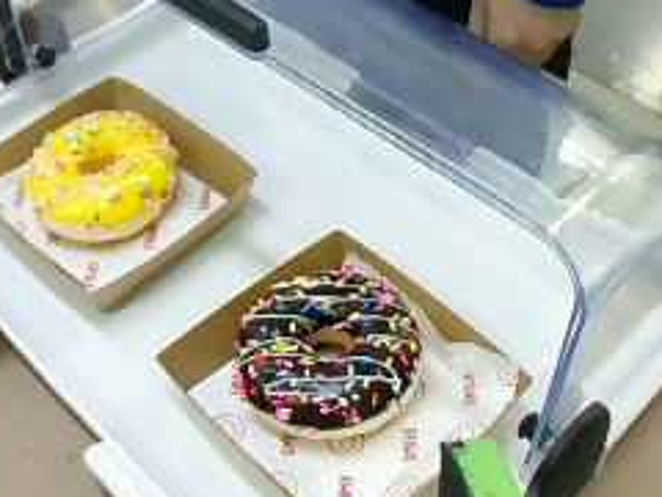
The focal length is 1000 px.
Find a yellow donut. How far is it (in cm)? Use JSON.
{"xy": [100, 175], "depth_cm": 58.6}
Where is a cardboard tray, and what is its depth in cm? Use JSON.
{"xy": [205, 153], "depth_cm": 60.1}
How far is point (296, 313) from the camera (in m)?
0.493
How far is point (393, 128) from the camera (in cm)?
38.5
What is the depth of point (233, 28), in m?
0.419
